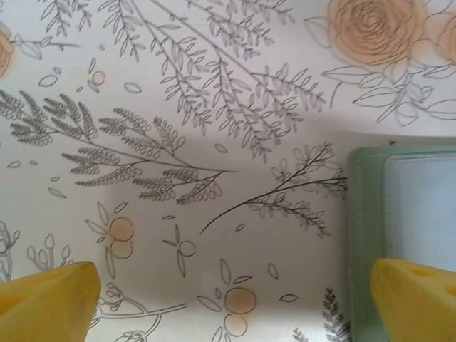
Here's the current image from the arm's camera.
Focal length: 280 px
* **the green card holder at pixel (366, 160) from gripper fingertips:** 0.069 meters
